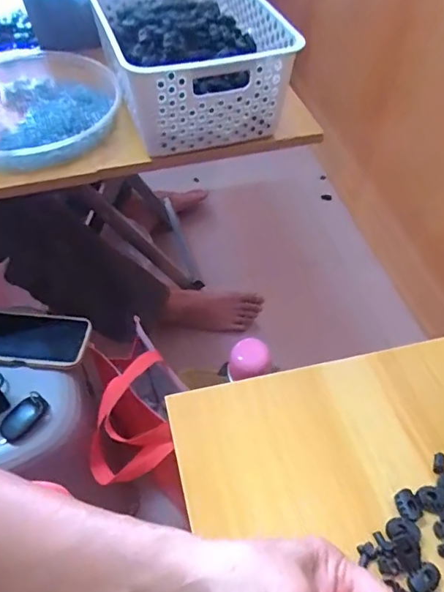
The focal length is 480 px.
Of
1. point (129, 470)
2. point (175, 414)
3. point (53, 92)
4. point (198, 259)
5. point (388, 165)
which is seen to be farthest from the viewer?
point (198, 259)

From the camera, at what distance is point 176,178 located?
1.237m

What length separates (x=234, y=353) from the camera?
2.231 ft

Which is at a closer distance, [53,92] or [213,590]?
[213,590]

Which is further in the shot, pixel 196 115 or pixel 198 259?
pixel 198 259

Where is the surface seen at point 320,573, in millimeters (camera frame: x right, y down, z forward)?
(49, 140, 230)

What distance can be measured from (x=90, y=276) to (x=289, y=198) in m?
0.671

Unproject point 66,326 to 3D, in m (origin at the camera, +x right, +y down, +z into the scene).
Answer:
(-0.213, 0.042, 0.652)

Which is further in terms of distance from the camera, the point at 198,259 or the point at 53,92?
the point at 198,259

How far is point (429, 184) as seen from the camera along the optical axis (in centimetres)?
104.4

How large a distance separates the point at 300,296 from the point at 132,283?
668 mm

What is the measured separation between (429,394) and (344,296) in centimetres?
107.1

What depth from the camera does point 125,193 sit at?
107.4 centimetres

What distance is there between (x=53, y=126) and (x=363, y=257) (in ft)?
3.363

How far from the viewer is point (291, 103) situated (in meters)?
0.592

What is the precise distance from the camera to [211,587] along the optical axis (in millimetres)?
221

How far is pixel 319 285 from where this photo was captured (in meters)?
1.442

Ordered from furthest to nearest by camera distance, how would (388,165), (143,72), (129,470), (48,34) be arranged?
(388,165) → (48,34) → (129,470) → (143,72)

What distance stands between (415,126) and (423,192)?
5.77 inches

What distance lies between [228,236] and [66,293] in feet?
1.998

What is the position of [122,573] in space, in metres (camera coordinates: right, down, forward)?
(-0.051, 0.143, 0.236)

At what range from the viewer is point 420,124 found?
3.210 feet

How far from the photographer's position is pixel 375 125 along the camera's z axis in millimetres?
1030
